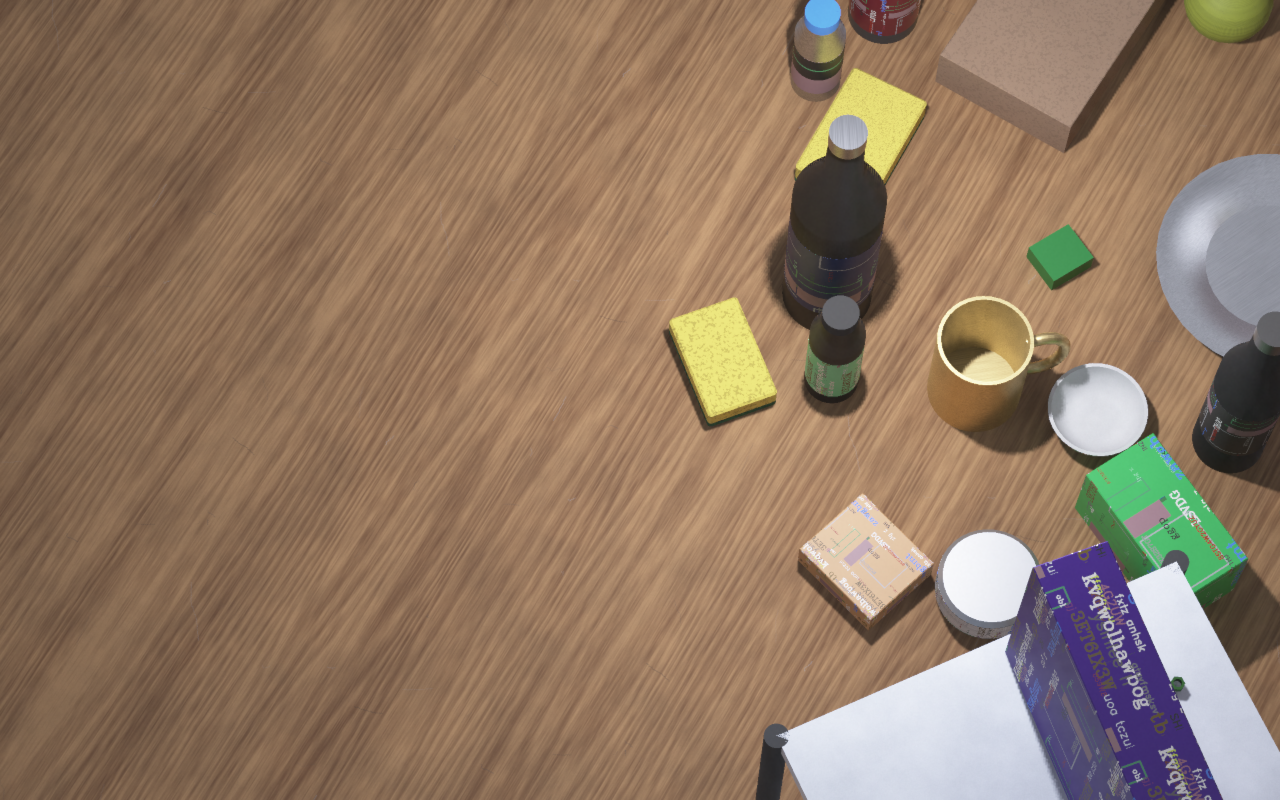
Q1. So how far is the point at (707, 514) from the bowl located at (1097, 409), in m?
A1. 0.34 m

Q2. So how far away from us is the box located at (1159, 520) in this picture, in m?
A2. 2.78 m

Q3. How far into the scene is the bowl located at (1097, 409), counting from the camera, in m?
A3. 2.89 m

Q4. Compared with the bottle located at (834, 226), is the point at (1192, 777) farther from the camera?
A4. no

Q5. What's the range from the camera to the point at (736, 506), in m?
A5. 2.86 m

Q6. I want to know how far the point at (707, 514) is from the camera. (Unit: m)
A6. 2.86 m

